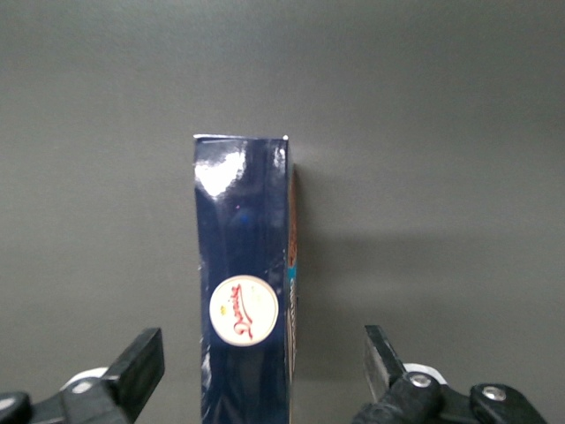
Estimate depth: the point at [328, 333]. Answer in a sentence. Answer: I'd estimate 28.1 centimeters.
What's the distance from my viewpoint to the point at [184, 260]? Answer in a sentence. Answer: It's 28.0 centimeters away.
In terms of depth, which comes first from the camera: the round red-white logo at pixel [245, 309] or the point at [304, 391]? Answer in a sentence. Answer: It looks like the round red-white logo at pixel [245, 309] is nearer.
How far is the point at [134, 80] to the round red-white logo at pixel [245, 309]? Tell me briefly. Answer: Roughly 21.8 centimeters in a straight line.
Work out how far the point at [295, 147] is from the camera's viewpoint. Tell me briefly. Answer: Somewhere near 27.2 centimeters.
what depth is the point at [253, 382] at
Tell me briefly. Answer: 15.4 centimeters.
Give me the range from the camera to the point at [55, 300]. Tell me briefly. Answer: Depth: 28.5 centimeters.
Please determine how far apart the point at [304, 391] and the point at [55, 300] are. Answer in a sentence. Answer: I get 22.2 centimeters.
